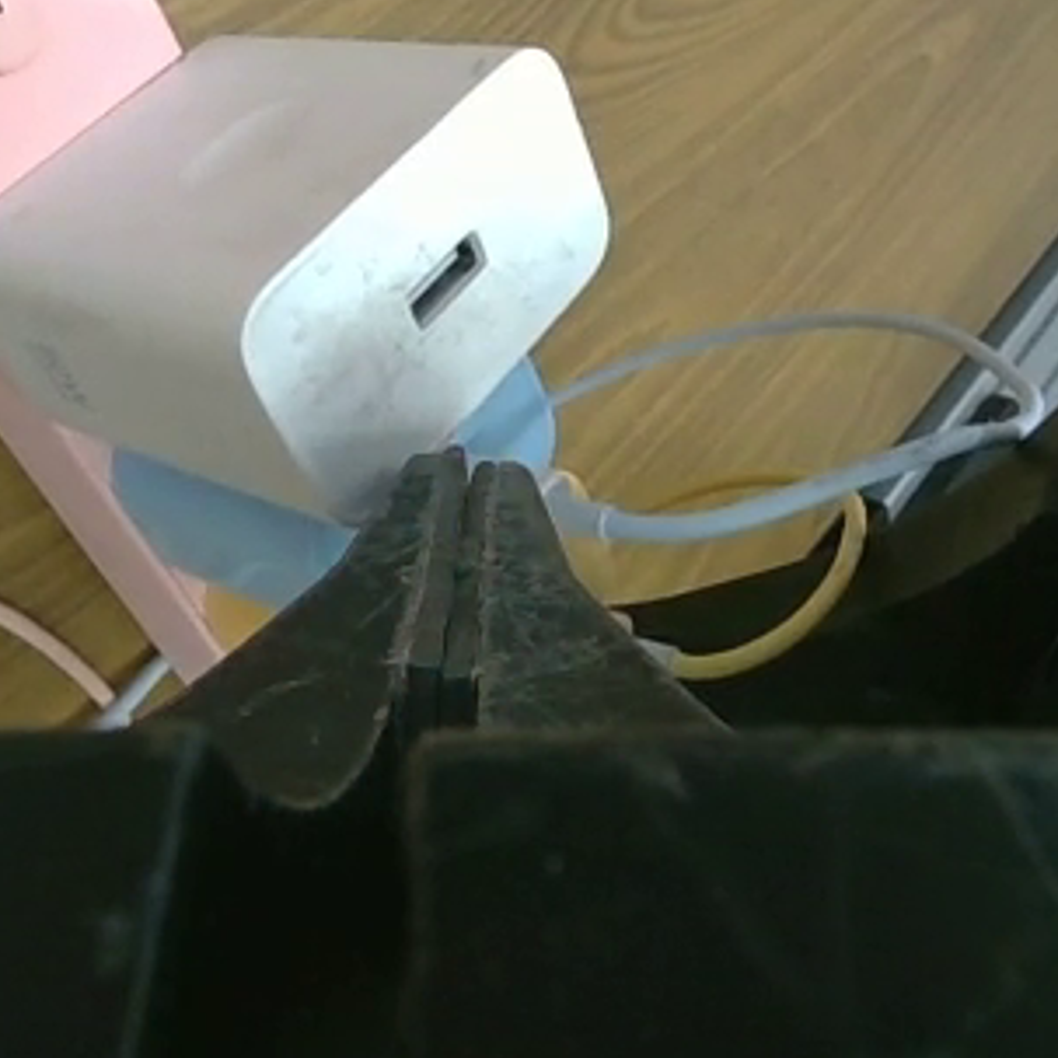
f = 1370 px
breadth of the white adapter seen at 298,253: 0.067 m
